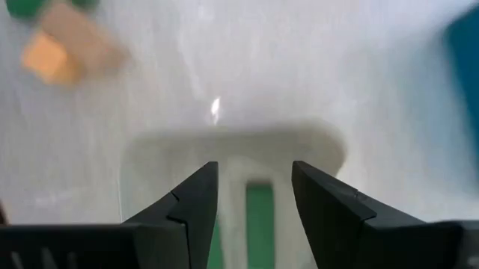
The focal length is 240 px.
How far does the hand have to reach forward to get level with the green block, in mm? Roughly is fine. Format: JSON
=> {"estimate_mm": 79}
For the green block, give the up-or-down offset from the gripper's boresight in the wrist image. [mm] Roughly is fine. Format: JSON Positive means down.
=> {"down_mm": 90}
